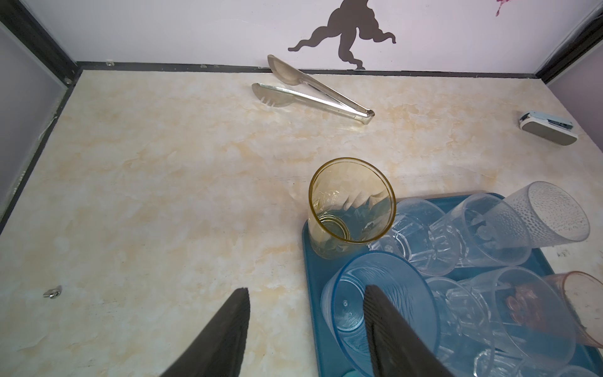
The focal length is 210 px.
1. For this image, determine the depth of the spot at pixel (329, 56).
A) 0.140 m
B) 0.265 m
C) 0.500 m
C
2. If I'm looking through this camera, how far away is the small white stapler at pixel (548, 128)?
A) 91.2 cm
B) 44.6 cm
B
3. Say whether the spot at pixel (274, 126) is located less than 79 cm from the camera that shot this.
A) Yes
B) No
A
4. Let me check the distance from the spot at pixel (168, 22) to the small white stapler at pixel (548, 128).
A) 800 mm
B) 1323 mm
A
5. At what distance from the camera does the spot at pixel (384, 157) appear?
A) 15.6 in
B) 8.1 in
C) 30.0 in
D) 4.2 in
A
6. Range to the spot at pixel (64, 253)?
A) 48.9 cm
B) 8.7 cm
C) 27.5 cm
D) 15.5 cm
C
